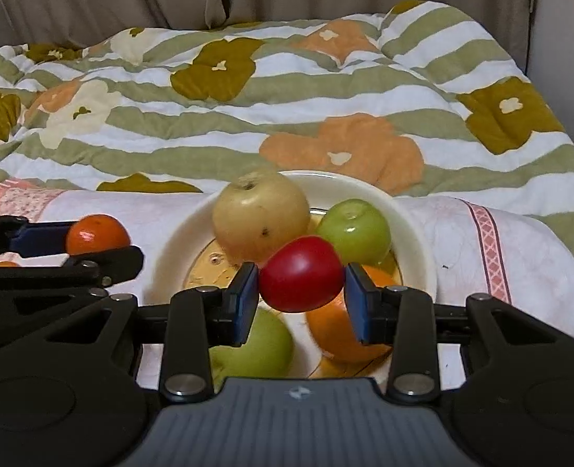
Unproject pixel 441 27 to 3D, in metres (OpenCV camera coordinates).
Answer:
(0.392, -0.508, 0.828)

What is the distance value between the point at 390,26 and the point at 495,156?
585mm

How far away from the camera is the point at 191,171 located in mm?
689

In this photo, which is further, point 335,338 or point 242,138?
point 242,138

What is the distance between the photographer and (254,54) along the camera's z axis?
0.867 metres

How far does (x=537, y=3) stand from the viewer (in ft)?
2.935

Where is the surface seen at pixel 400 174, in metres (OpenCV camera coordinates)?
(0.183, -0.092, 0.605)

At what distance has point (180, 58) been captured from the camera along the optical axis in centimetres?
102.5

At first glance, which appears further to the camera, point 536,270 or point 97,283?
point 536,270

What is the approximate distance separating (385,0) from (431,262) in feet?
3.861

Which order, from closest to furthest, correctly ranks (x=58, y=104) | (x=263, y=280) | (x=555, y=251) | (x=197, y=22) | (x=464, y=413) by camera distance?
(x=464, y=413), (x=263, y=280), (x=555, y=251), (x=58, y=104), (x=197, y=22)

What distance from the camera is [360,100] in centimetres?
73.3

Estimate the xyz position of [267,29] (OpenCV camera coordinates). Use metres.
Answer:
(-0.065, -0.637, 1.108)

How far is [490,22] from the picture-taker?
1068mm

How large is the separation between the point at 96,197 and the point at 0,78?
1141 mm

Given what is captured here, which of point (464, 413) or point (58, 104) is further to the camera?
point (58, 104)

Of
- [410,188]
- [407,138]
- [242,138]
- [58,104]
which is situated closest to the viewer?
[410,188]

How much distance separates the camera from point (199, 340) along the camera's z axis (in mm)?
79

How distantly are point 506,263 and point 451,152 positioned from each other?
1.283 ft

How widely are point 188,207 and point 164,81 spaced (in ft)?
2.354

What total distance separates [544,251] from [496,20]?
1197 millimetres

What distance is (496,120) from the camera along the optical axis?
66.6 centimetres

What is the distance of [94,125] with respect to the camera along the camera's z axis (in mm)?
842
